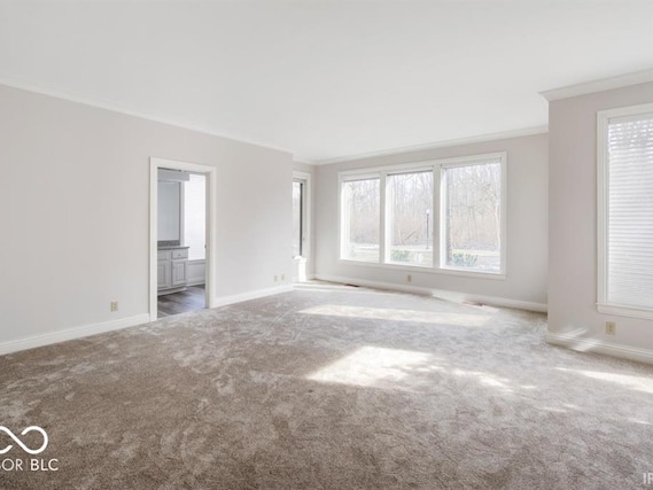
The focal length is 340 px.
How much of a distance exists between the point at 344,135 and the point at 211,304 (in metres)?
3.34

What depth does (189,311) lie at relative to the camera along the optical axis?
496 centimetres

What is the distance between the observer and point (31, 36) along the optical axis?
2.55 m

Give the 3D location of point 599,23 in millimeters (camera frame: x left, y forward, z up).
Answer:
(-1930, 2460, 1566)

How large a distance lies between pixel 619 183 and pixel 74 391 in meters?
5.08

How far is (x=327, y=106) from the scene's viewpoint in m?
4.11

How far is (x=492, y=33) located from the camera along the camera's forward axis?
257 cm

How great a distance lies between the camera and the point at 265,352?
11.0ft

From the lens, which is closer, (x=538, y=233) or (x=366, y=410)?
(x=366, y=410)

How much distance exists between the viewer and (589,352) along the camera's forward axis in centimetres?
347

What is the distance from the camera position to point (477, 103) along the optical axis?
13.3 feet

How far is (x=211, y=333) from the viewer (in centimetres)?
396

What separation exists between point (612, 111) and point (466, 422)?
3291 mm

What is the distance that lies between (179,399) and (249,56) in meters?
2.77

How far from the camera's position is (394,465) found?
181 cm

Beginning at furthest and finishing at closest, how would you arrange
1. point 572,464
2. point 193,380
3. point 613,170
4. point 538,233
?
point 538,233 → point 613,170 → point 193,380 → point 572,464

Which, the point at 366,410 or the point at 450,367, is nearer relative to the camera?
the point at 366,410

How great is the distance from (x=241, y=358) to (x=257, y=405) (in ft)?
2.92

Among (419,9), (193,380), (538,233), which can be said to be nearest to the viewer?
(419,9)

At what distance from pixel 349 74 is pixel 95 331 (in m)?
3.91

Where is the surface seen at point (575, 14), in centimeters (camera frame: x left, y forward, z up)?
(-168, 234, 156)

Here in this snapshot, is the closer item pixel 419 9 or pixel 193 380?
pixel 419 9

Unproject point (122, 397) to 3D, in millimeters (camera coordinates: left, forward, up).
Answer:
(1487, 2467, -1110)
